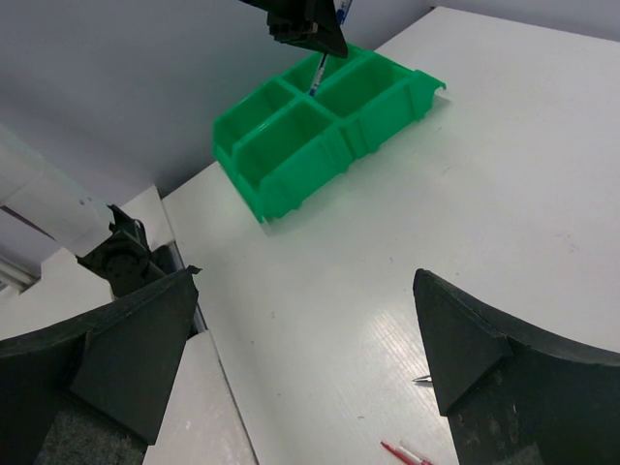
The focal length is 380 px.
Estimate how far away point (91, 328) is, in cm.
8.6
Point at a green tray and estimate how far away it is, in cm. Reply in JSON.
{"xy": [320, 117], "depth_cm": 56.8}
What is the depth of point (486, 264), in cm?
40.6
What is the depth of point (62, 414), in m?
0.073
